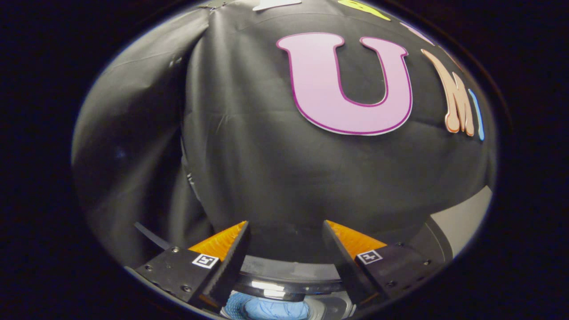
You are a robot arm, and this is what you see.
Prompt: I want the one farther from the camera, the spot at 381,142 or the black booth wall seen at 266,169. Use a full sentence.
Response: Out of the spot at 381,142 and the black booth wall seen at 266,169, the one further from the camera is the black booth wall seen at 266,169.

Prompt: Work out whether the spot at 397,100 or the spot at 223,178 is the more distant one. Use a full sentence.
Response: Out of the spot at 397,100 and the spot at 223,178, the one further from the camera is the spot at 223,178.

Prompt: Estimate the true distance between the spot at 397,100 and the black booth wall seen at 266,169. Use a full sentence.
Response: The spot at 397,100 and the black booth wall seen at 266,169 are 289 millimetres apart.

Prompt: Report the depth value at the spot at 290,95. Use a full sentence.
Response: The camera depth at the spot at 290,95 is 232 millimetres.

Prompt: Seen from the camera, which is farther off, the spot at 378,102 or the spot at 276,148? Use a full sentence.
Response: Ranking the spot at 378,102 and the spot at 276,148 by depth, the farther comes out as the spot at 276,148.

